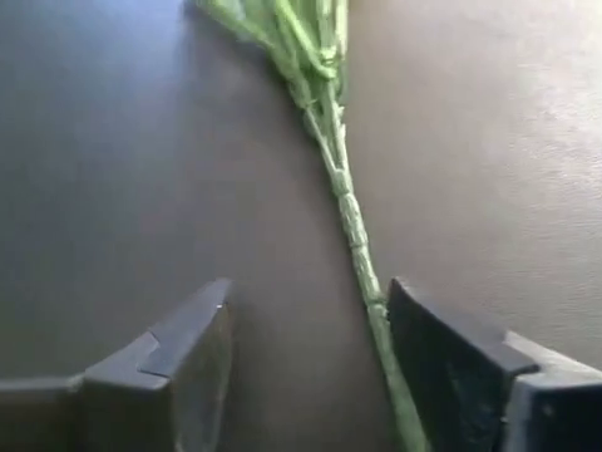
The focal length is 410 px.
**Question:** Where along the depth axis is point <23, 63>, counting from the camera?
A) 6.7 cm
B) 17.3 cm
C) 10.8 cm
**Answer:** B

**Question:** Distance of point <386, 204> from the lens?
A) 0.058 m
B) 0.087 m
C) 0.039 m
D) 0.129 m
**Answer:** D

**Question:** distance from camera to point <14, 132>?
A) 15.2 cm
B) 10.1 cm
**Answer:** A

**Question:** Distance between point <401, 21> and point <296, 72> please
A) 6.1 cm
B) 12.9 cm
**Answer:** A

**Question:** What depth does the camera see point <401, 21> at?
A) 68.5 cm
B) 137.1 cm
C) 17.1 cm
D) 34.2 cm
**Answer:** C

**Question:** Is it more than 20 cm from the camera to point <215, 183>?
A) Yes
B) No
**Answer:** B

